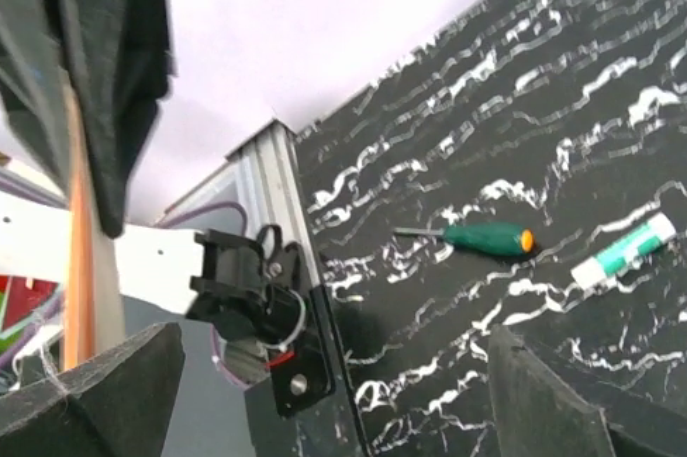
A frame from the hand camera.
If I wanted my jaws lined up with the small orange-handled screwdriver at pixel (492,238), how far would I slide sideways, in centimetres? right 12.5 cm
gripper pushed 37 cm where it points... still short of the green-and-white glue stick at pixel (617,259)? no
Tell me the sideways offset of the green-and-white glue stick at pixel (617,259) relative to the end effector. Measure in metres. right 0.206 m
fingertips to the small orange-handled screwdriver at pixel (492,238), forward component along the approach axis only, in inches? 10.9 in
